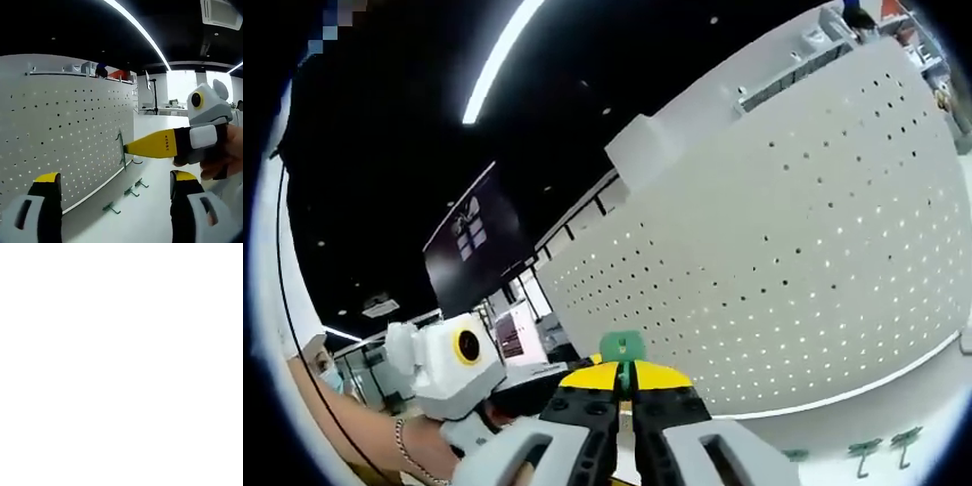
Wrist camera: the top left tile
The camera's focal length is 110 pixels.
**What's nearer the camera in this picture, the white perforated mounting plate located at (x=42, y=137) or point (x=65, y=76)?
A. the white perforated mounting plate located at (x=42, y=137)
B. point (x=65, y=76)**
A

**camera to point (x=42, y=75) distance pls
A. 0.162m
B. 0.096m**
A

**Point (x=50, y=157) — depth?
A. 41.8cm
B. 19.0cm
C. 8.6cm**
B

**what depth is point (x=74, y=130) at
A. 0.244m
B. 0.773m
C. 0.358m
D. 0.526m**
A

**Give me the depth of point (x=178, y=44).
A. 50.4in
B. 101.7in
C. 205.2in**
B

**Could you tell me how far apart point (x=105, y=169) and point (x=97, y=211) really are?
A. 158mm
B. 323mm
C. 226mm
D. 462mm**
A

